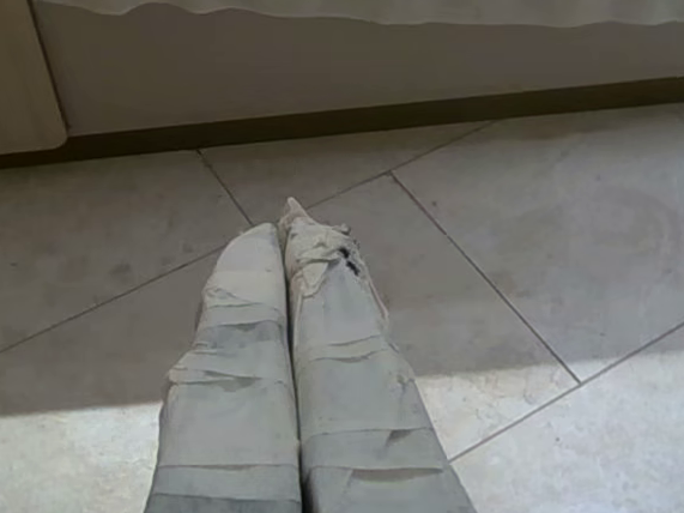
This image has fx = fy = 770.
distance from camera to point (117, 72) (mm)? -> 878 mm
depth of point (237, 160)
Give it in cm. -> 101.2 cm
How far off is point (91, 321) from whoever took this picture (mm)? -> 848 mm
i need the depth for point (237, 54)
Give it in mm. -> 898 mm
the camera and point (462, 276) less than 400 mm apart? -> no
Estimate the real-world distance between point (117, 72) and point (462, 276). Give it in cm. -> 46.4 cm
